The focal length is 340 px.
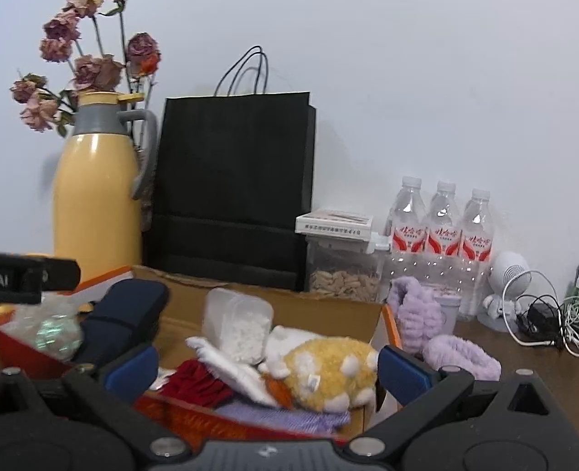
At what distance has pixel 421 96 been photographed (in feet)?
1.756

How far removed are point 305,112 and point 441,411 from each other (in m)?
0.447

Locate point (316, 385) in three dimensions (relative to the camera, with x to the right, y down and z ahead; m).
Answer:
(0.019, 0.101, 0.214)

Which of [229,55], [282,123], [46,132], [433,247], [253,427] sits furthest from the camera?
[46,132]

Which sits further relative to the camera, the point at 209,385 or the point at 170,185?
the point at 170,185

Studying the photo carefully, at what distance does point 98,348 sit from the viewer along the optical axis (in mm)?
233

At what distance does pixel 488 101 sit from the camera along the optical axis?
0.509m

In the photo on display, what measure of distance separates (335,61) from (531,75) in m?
0.393

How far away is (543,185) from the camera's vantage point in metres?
0.506

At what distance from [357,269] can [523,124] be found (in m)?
0.434

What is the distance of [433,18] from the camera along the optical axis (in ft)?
1.653

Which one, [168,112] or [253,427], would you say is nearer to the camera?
[253,427]

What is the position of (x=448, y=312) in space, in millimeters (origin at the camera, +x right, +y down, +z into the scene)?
(228, 105, 438)

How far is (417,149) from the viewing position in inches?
21.66

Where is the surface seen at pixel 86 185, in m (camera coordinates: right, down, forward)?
(-0.266, -0.072, 0.389)

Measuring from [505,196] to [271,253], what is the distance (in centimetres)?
43.3

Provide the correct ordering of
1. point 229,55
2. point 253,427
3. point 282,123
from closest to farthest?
point 253,427, point 282,123, point 229,55

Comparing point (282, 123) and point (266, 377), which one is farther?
point (282, 123)

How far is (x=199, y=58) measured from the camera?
59.7cm

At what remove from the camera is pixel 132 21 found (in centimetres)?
61.1

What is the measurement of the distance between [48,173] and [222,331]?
729 millimetres

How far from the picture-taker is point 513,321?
497 millimetres

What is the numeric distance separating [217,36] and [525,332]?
79.2 centimetres
